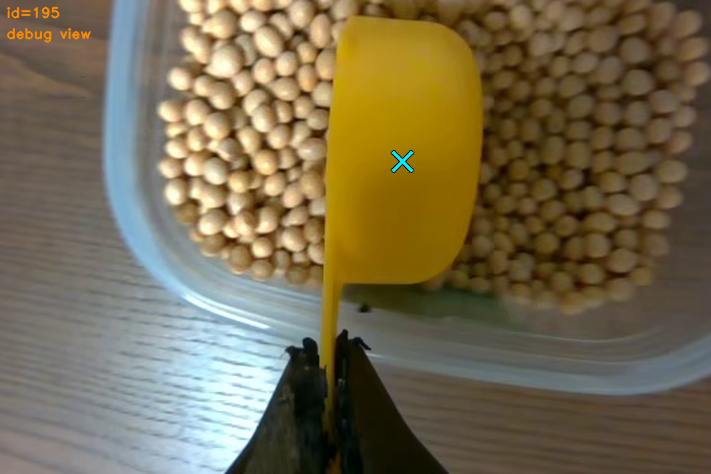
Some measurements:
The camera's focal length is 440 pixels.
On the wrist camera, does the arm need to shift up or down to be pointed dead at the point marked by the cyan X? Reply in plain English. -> Needs to go up.
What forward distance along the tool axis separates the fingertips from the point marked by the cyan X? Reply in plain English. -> The point marked by the cyan X is 0.020 metres ahead.
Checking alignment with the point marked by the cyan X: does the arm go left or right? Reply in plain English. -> Going by the photo, right.
